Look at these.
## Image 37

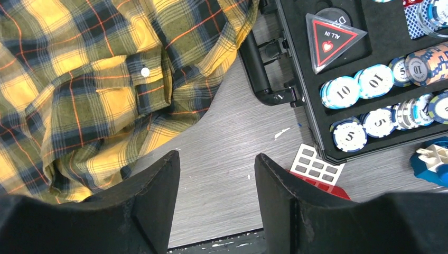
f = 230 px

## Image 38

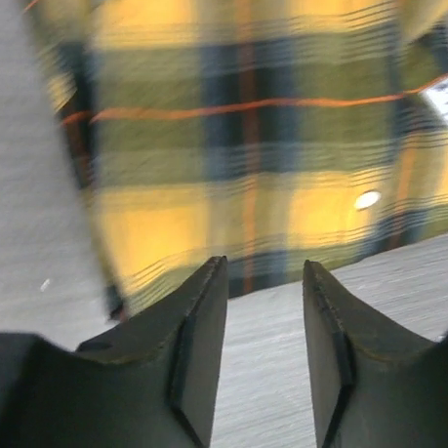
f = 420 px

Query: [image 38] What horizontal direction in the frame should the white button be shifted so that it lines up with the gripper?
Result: left
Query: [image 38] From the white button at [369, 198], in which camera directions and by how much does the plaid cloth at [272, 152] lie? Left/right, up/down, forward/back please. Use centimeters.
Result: 5.8 to the left, 2.2 up, 3.4 back
